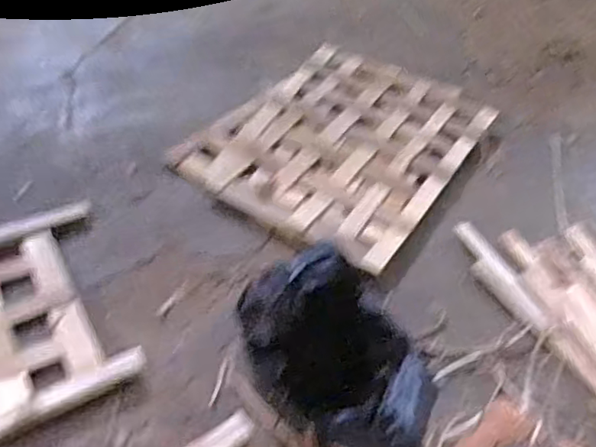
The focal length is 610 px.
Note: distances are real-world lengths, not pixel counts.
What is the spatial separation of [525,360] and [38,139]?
60.5cm

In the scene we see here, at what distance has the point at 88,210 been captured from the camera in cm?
67.2

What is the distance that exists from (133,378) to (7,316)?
0.133m

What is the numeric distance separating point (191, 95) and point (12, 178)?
0.840 feet

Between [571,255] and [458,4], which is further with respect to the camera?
[458,4]

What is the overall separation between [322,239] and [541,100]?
19.55 inches

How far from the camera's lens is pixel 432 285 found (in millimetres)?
635

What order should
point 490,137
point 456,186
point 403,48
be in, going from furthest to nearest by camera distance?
point 403,48, point 490,137, point 456,186

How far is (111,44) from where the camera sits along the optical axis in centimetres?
91.2

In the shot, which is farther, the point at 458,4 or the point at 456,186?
the point at 458,4

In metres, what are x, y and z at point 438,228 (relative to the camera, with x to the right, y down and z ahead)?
(0.159, 0.005, 0.681)

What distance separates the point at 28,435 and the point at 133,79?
51.9 cm

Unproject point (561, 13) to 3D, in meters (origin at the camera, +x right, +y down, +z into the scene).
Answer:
(0.487, -0.389, 1.098)

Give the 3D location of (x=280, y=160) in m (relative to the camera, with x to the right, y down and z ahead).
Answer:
(-0.021, -0.076, 0.738)

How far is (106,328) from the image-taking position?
1.868ft

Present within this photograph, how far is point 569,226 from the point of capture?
2.302 feet

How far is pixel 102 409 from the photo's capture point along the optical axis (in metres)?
0.522

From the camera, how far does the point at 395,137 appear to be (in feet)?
2.541

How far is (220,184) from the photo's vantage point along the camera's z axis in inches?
27.85

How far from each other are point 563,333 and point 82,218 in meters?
0.509

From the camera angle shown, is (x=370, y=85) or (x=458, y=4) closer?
(x=370, y=85)

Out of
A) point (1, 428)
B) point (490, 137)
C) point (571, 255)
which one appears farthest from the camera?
point (490, 137)

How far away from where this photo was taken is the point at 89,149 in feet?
2.437
